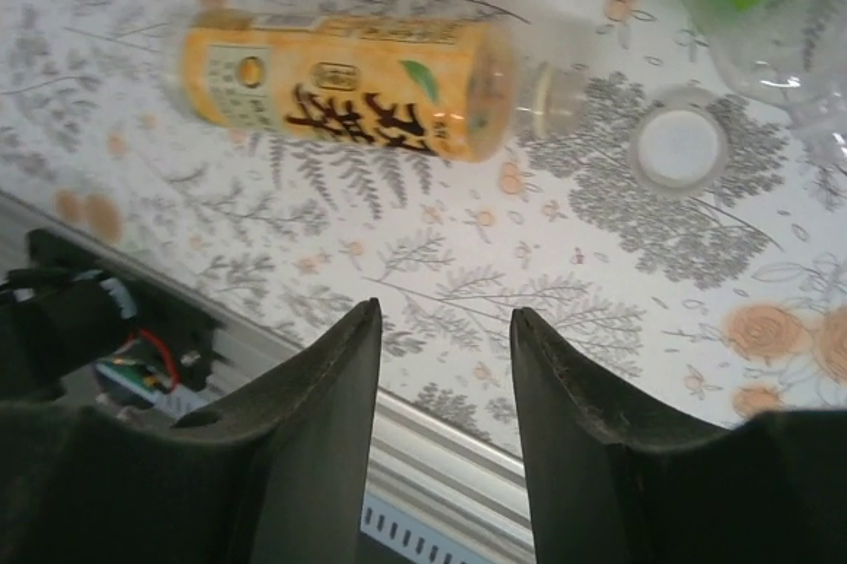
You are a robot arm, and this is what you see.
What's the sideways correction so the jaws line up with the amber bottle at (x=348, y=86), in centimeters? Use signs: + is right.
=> -4.3
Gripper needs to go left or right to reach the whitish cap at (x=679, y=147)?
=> right
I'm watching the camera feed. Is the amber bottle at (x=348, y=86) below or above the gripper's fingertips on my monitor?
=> above
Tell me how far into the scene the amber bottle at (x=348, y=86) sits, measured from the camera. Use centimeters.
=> 24.8
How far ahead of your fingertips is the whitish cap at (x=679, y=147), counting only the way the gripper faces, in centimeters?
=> 11.9
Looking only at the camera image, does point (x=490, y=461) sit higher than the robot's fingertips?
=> no
